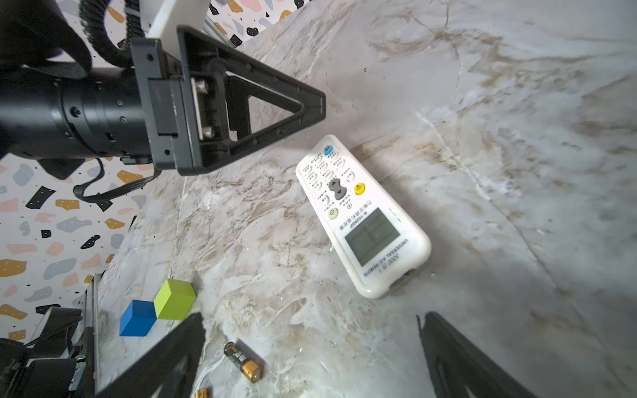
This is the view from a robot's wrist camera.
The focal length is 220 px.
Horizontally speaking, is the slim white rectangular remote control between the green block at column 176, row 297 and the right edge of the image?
yes
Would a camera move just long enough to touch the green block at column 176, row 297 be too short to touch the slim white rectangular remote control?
no
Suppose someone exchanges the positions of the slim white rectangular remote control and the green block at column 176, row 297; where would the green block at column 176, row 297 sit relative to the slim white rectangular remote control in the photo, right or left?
right
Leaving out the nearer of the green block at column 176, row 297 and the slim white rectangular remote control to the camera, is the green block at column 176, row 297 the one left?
yes
